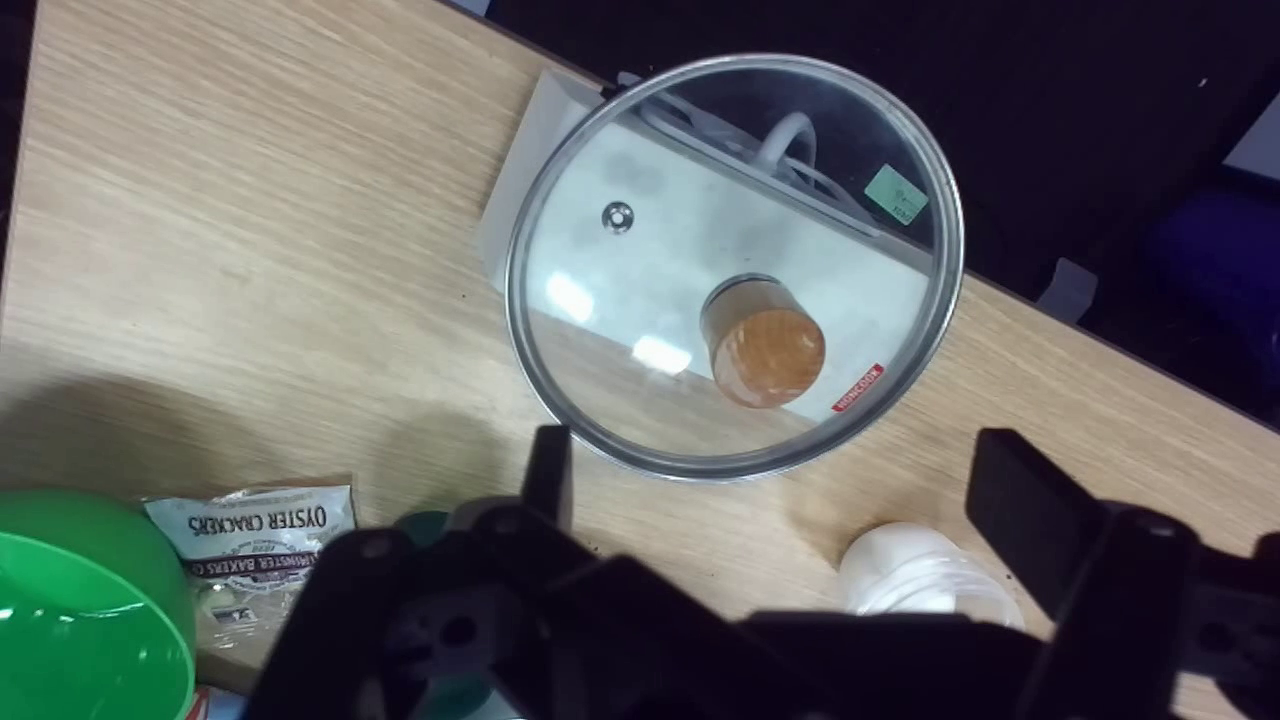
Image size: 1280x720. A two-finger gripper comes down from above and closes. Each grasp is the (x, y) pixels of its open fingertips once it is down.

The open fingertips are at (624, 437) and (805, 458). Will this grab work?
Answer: No

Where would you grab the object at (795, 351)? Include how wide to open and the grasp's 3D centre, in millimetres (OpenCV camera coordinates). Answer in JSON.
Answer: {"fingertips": [[678, 372], [829, 289]], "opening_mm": 59, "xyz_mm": [39, -11, 255]}

